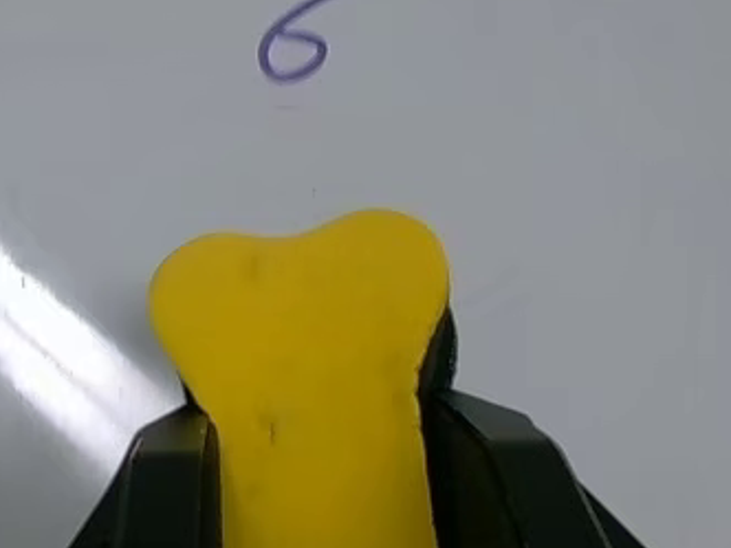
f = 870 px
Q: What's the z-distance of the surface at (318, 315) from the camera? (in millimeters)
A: 100 millimeters.
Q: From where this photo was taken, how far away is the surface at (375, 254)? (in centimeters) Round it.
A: 10 centimeters.
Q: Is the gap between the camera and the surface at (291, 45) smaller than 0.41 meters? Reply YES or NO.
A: YES.
